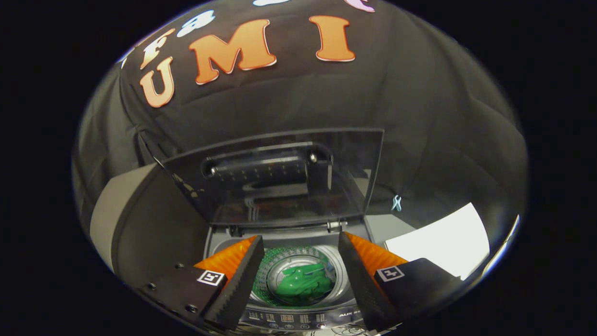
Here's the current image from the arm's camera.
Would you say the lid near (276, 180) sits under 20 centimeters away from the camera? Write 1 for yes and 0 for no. 0
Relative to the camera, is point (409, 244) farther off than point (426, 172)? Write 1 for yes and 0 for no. 0
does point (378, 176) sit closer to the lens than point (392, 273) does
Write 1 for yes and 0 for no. 0
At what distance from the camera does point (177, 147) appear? 78.8 centimeters
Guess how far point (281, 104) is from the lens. 63.6 centimeters
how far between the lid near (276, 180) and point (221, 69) 65.0 centimeters
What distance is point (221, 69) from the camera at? 49.1 centimeters
